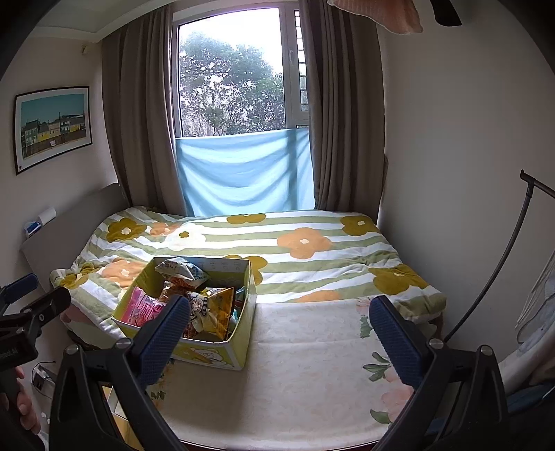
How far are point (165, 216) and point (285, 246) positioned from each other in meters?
1.03

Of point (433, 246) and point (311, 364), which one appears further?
point (433, 246)

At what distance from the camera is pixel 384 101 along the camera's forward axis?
1.10m

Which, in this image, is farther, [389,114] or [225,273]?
[389,114]

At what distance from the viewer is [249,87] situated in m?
1.31

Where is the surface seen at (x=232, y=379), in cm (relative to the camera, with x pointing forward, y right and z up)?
(37.0, -9.7, -29.9)

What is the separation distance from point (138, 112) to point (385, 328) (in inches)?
72.14

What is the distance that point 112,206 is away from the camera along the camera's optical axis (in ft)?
4.26

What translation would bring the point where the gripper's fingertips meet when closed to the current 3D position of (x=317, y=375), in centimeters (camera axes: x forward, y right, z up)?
(24.2, 8.1, -25.2)

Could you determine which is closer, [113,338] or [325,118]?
[113,338]

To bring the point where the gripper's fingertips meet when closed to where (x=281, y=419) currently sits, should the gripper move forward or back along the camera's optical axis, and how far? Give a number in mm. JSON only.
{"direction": "forward", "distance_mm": 161}

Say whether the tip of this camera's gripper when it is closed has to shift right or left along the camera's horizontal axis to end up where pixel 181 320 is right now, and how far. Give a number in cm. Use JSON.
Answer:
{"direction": "left", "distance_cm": 5.3}

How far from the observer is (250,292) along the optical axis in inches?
18.47

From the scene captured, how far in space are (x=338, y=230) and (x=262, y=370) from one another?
0.99m

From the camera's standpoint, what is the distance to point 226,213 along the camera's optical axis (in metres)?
1.76

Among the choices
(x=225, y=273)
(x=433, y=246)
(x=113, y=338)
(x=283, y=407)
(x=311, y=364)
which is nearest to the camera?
(x=283, y=407)

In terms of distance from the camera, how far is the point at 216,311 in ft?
1.25

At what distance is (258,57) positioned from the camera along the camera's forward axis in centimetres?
117.9

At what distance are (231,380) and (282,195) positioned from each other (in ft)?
4.87

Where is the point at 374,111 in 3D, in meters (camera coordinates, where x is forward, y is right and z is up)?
(1.157, 0.659, 0.856)

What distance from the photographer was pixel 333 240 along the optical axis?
1.16 meters

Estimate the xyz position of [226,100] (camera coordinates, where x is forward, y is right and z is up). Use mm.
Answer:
(1357, -394, 1057)

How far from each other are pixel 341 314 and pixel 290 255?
57.8 cm

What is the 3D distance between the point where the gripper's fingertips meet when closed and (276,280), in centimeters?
80.7

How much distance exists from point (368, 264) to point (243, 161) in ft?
3.87

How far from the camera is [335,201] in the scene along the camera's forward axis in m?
1.55

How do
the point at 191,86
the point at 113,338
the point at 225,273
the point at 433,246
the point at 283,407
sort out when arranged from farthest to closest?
1. the point at 191,86
2. the point at 433,246
3. the point at 113,338
4. the point at 225,273
5. the point at 283,407
